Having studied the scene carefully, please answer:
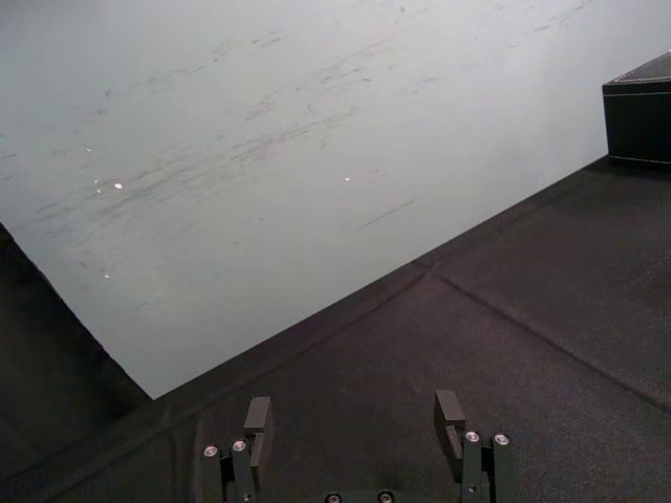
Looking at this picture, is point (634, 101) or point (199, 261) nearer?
point (634, 101)

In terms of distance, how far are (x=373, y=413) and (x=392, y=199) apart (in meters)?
0.40

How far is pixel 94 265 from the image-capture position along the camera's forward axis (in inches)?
24.82

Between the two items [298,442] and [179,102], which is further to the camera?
[179,102]

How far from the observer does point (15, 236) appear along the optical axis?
1.979ft

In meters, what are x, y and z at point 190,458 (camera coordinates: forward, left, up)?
(0.411, 0.148, -0.206)

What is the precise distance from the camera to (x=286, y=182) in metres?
0.65

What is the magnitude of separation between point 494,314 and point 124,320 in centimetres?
55.3

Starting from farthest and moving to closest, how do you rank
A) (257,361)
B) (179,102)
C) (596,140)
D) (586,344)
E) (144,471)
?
(596,140) > (179,102) > (257,361) > (144,471) > (586,344)

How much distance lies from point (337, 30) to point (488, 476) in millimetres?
635

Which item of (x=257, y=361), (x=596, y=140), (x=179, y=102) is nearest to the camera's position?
(x=257, y=361)

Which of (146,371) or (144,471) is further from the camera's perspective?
(146,371)

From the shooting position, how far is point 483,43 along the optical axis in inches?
25.84

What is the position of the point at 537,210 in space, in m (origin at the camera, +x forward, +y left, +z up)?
(0.558, -0.267, 0.056)

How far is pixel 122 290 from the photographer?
64.6 centimetres

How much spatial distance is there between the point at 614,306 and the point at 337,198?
421 millimetres

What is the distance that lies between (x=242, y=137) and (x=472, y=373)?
18.42 inches

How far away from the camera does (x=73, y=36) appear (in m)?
0.58

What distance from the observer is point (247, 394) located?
1.509ft

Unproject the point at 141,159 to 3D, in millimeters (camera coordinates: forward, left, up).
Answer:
(614, 294, 137)

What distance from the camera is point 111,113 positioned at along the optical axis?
60.1cm

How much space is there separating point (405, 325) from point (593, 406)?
0.676 ft

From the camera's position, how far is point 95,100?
1.954ft
